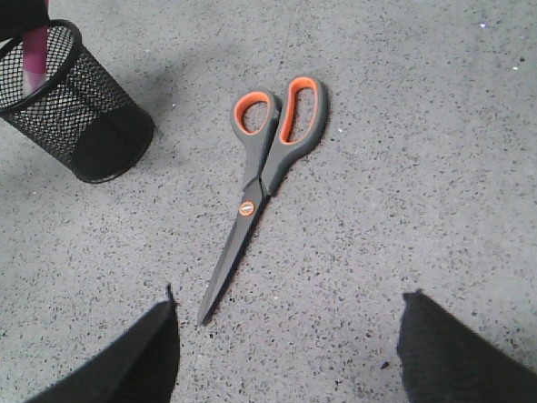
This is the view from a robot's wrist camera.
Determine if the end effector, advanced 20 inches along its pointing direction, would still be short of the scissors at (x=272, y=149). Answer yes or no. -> No.
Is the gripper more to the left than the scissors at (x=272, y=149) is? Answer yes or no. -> No.
